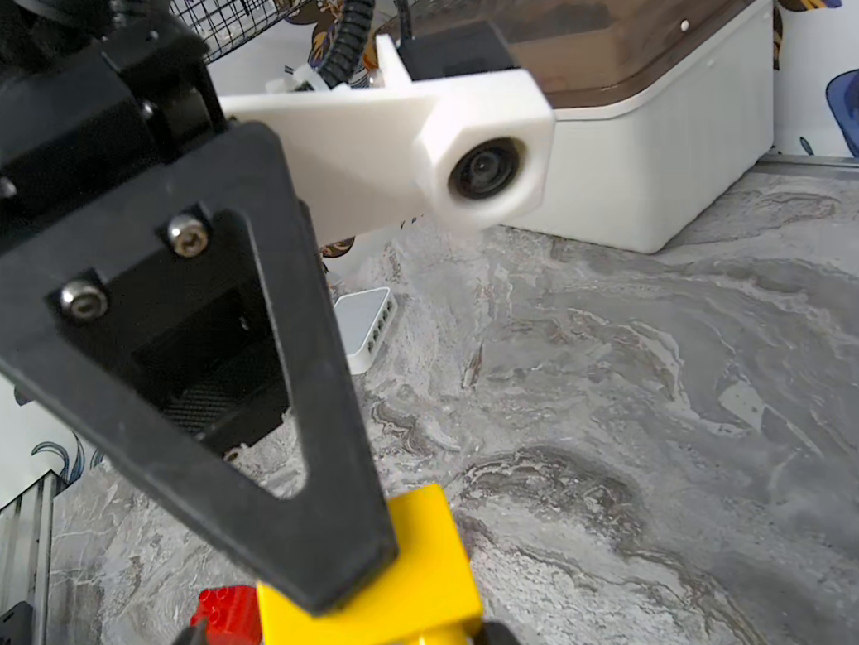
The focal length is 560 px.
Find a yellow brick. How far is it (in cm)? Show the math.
Position in the image: (417, 608)
Edge pixels: (265, 643), (472, 574)
Apparent size = √((472 − 265)² + (643 − 574)²) = 218 px
Physical size ≈ 3.3 cm
Depth = focal length × physical size ÷ apparent size = 560 × 3.3 ÷ 218 = 8.5 cm
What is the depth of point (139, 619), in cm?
43.4
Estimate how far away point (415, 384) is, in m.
0.487
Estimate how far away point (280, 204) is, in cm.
10.6
